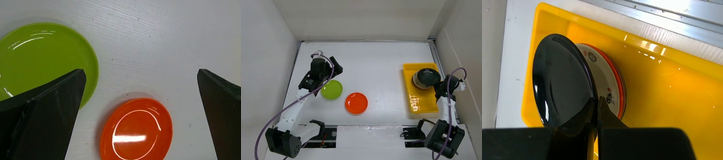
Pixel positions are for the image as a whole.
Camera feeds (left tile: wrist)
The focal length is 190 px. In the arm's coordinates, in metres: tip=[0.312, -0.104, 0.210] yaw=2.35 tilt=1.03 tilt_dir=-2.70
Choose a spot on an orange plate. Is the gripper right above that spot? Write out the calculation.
Orange plate: at (137, 132)
Where the gripper would land: (89, 67)
Offset right in the image ≈ 0.091 m
Offset up in the image ≈ -0.125 m
Image right, in the arm's axes = (cos(yaw), sin(yaw)) = (cos(2.35), sin(2.35)) = (-0.703, 0.711)
Image up, in the arm's axes = (-sin(yaw), cos(yaw)) = (-0.711, -0.703)
Move = offset right × image right + offset up × image up = 0.091 × (-0.703, 0.711) + (-0.125) × (-0.711, -0.703) = (0.025, 0.153) m
Goal = tip + move = (0.312, -0.104) + (0.025, 0.153) = (0.337, 0.049) m
Distance to move = √(0.025² + 0.153²) = 0.155 m
Lined up (within 0.02 m)? 0.155 ≥ 0.02, so no
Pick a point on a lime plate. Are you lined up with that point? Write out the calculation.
Lime plate: at (40, 54)
Where the gripper would land: (89, 67)
Offset right in the image ≈ -0.072 m
Offset up in the image ≈ 0.019 m
Image right, in the arm's axes = (cos(yaw), sin(yaw)) = (cos(2.35), sin(2.35)) = (-0.703, 0.711)
Image up, in the arm's axes = (-sin(yaw), cos(yaw)) = (-0.711, -0.703)
Move = offset right × image right + offset up × image up = -0.072 × (-0.703, 0.711) + 0.019 × (-0.711, -0.703) = (0.037, -0.065) m
Goal = tip + move = (0.312, -0.104) + (0.037, -0.065) = (0.349, -0.169) m
Distance to move = √(0.037² + (-0.065)²) = 0.075 m
Lined up (within 0.02 m)? 0.075 ≥ 0.02, so no
